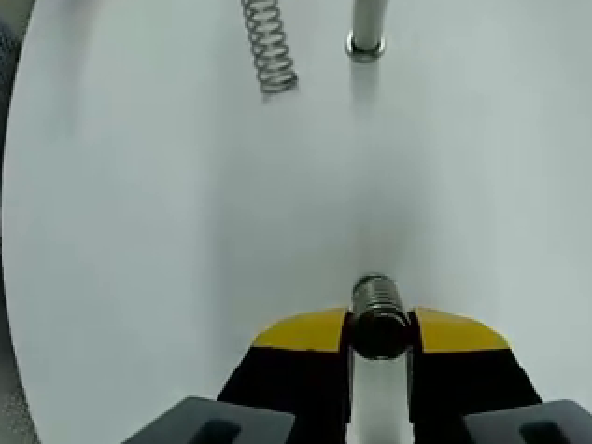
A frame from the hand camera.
Q1. Estimate the true distance between pixel (114, 284) and pixel (460, 49). (Unit: cm)
A1. 18.0 cm

Q2. I'd like the distance from the camera to pixel (467, 314). (Unit: cm)
A2. 14.1 cm

Q3. I'm wondering how far pixel (467, 314) is from pixel (167, 237). (Unit: cm)
A3. 12.2 cm

Q4. How far away does pixel (460, 49) sit from the point where this was shot? (Unit: cm)
A4. 14.5 cm

Q5. For this image, determine the depth of pixel (114, 284). (Unit: cm)
A5. 16.0 cm

Q6. Quick check: how far is pixel (86, 293) from pixel (484, 83)? (Unit: cm)
A6. 19.8 cm

Q7. Could you check if pixel (213, 245) is closer to the camera than 36 cm? (Y/N)
A7. Y

Q8. Checking: how far is pixel (484, 83) from my camera right now? (Unit: cm)
A8. 14.3 cm

